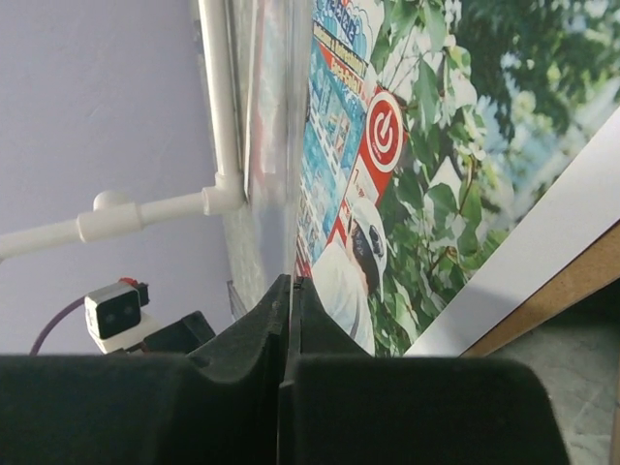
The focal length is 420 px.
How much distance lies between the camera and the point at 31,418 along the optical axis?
0.030 m

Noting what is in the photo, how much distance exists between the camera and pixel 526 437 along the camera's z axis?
30 mm

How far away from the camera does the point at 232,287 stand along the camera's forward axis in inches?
32.04

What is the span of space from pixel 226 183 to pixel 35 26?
425 millimetres

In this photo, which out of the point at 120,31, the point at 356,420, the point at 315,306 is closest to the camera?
the point at 356,420

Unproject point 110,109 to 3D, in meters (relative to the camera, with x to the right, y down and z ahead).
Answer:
(-0.325, -0.200, 0.681)

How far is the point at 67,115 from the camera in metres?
0.663

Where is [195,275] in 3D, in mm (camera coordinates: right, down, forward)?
(-216, 81, 793)

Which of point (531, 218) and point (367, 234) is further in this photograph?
point (367, 234)

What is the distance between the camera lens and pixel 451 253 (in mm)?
122

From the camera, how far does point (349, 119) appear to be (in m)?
0.178

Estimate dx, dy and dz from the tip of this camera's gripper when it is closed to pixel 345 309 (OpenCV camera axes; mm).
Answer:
(24, 22, 71)

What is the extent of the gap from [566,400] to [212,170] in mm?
701

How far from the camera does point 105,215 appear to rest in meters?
0.459

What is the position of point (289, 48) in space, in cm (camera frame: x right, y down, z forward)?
(-1.2, -10.8, 24.5)

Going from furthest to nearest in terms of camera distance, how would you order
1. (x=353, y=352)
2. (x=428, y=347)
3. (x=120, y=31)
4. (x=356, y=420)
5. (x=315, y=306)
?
1. (x=120, y=31)
2. (x=428, y=347)
3. (x=315, y=306)
4. (x=353, y=352)
5. (x=356, y=420)

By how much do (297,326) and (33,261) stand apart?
755 millimetres

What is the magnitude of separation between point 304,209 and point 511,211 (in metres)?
0.176

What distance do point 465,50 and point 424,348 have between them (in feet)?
0.311

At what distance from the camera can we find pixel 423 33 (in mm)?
119

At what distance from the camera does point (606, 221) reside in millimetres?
75

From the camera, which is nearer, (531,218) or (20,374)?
(20,374)

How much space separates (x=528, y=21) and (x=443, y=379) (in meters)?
0.083

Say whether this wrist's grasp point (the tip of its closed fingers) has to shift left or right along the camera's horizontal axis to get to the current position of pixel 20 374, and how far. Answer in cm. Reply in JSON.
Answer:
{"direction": "left", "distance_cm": 1.7}

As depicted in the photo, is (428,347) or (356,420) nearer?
(356,420)

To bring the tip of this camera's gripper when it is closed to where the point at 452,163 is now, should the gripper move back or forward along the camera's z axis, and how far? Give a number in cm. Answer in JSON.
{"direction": "back", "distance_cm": 3.4}

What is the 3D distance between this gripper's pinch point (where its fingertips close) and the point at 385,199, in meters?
0.046
